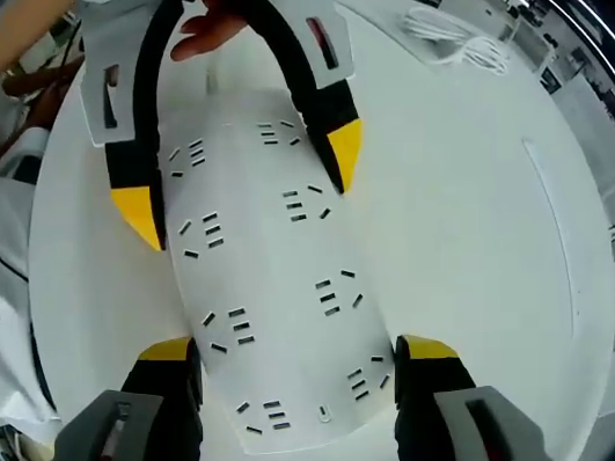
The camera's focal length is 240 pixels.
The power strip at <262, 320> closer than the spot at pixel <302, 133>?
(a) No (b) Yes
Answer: (b) Yes
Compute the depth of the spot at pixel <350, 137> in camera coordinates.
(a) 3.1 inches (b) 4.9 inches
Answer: (b) 4.9 inches
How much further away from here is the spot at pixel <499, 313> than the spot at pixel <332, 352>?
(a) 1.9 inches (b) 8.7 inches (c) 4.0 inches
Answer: (a) 1.9 inches
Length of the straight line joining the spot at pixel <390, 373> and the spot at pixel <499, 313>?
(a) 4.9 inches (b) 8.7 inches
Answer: (a) 4.9 inches
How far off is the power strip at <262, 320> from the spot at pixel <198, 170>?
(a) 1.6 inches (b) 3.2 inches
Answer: (b) 3.2 inches
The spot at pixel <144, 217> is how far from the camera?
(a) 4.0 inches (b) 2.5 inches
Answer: (a) 4.0 inches
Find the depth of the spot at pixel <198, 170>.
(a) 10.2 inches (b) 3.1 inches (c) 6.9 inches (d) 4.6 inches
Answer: (d) 4.6 inches
